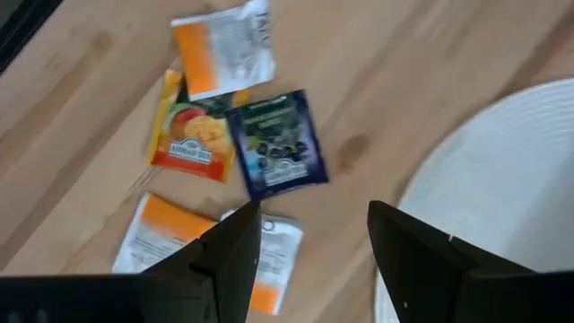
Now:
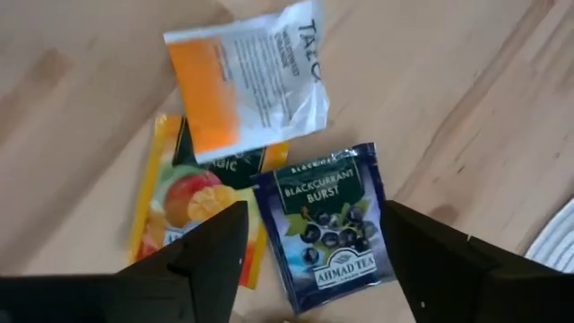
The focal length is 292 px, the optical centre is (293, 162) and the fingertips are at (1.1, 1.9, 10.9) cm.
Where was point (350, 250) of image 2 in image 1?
[288, 160]
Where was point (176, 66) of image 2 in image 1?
[178, 41]
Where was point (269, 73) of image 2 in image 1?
[236, 44]
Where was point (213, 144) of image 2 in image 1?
[201, 89]
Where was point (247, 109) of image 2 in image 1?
[222, 67]
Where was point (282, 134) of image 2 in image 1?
[245, 83]
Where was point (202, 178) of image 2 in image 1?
[194, 111]
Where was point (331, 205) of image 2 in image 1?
[276, 130]
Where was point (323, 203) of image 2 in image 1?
[271, 128]
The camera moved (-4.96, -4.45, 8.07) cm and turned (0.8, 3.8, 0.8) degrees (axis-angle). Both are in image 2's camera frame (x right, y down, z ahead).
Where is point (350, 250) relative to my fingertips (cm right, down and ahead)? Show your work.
Same point in image 1: (288, 160)
Lens distortion: small
With the camera's turn undone = (288, 160) rotated by (-0.8, -3.8, -0.8) degrees = (269, 164)
Disparity in y = 164 - 250 = -86 px
Pixels from centre = 164 - 162 = 2 px
Depth = (focal length * move down - pixels from centre * move ahead) / disparity = (292 * (-4.45) - 2 * 8.07) / (-86) = (-1299.4 - 16.14) / (-86) = -1315.54 / (-86) = 15.3 cm
Right of the camera = (x - centre x) * depth / focal length = (350 - 293) * 15.3 / 292 = 3.0 cm
Down from the camera = (y - centre y) * depth / focal length = (250 - 162) * 15.3 / 292 = 4.6 cm
Offset = (right, down, depth) - fingertips = (3.0, 4.6, 15.3) - (1.1, 1.9, 10.9) = (1.9, 2.7, 4.4) cm
Between the fingers? no
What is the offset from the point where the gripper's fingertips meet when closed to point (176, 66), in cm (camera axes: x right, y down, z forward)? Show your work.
Same point in image 1: (178, 41)
Lens distortion: small
With the camera's turn undone = (178, 41) rotated by (-0.8, -3.8, -0.8) degrees = (154, 44)
Disparity in x = 154 - 176 = -22 px
Pixels from centre = 154 - 293 = -139 px
Depth = (focal length * move right - pixels from centre * move ahead) / disparity = (292 * (-4.96) - (-139) * 8.07) / (-22) = (-1448.32 - (-1121.73)) / (-22) = -326.59 / (-22) = 14.8 cm
Right of the camera = (x - centre x) * depth / focal length = (176 - 293) * 14.8 / 292 = -5.9 cm
Down from the camera = (y - centre y) * depth / focal length = (66 - 162) * 14.8 / 292 = -4.9 cm
Offset = (right, down, depth) - fingertips = (-5.9, -4.9, 14.8) - (1.1, 1.9, 10.9) = (-7.0, -6.8, 3.9) cm
Between the fingers? no
